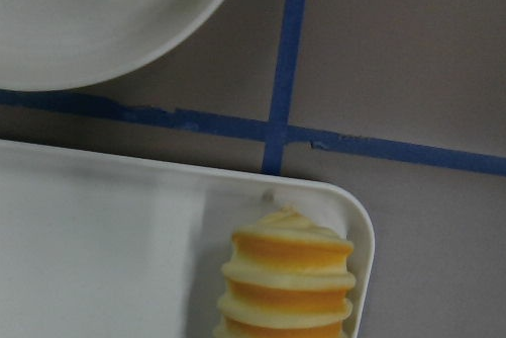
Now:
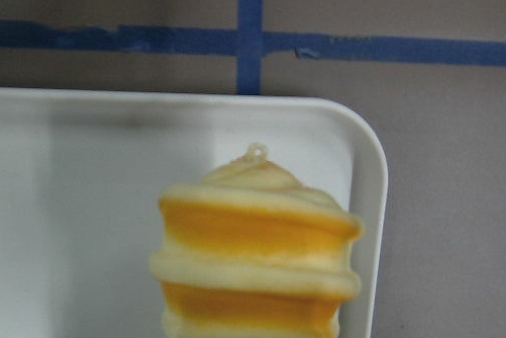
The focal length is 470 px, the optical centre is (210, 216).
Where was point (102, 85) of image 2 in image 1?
[156, 153]
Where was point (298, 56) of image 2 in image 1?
[312, 147]
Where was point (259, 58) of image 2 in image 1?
[282, 145]
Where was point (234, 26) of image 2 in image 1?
[266, 119]
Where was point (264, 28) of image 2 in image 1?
[289, 123]
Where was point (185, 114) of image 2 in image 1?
[220, 184]
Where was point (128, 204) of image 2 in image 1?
[164, 251]
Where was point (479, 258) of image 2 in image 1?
[439, 319]
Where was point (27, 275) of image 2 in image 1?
[71, 303]
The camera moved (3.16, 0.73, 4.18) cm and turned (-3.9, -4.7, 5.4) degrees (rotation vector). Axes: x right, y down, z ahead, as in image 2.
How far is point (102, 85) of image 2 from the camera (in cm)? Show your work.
Match in image 1: (156, 153)
Lens distortion: small
Corrected for the turn = (156, 153) rotated by (3.9, 4.7, -5.4) degrees = (187, 124)
Shift in x = 187 − 102 = 85 px
Pixels from centre = 187 − 210 = -23 px
Depth = (focal length × move right − pixels from centre × move ahead) / shift = (470 × 3.16 − (-23) × 4.18) / 85 = (1485.2 − (-96.14)) / 85 = 1581.34 / 85 = 18.6 cm
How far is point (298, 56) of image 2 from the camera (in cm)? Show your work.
Match in image 1: (312, 147)
Lens distortion: small
Corrected for the turn = (312, 147) rotated by (3.9, 4.7, -5.4) degrees = (346, 101)
Shift in x = 346 − 298 = 48 px
Pixels from centre = 346 − 210 = 136 px
Depth = (focal length × move right − pixels from centre × move ahead) / shift = (470 × 3.16 − 136 × 4.18) / 48 = (1485.2 − 568.48) / 48 = 916.72 / 48 = 19.1 cm
